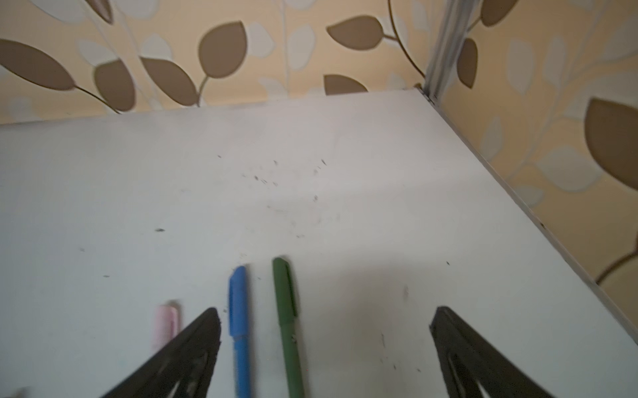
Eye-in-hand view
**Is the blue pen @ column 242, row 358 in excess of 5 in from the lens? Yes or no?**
Yes.

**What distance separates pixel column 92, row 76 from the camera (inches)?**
16.4 in.

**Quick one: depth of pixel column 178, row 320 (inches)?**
7.7 in.

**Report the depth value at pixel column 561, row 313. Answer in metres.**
0.193 m.

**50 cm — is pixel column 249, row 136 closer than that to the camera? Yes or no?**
Yes.

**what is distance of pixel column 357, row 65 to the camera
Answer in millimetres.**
461 mm.

